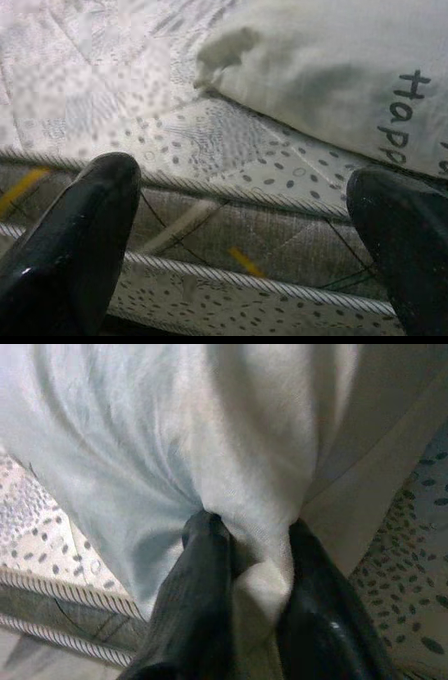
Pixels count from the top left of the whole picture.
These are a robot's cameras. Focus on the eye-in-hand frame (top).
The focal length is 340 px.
Distance (the pillow at 354,68, the spot at pixel 312,219):
115 mm.
the pillow at 354,68 z distance from camera:
238 mm.
measured distance the spot at pixel 77,186 to the spot at pixel 182,14:
594 mm.
the spot at pixel 347,303 range from camera:
258 mm.
